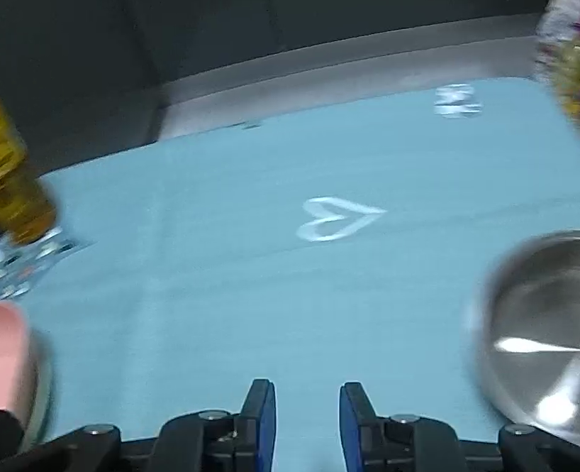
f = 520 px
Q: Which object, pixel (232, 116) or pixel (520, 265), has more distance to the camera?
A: Pixel (232, 116)
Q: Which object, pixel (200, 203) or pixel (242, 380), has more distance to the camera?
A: Pixel (200, 203)
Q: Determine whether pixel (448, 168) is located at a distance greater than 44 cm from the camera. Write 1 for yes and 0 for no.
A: 0
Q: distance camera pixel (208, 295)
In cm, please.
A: 31.3 cm
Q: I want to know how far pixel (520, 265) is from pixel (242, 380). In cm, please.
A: 15.4 cm
